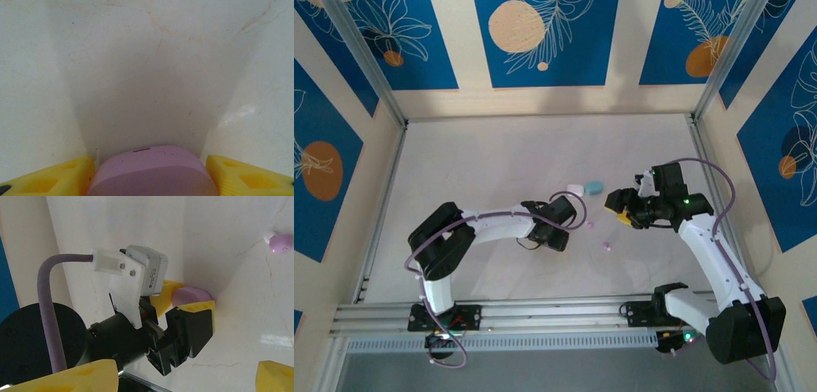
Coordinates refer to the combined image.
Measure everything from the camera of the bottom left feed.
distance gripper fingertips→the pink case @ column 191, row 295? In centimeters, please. roughly 21.3 centimeters
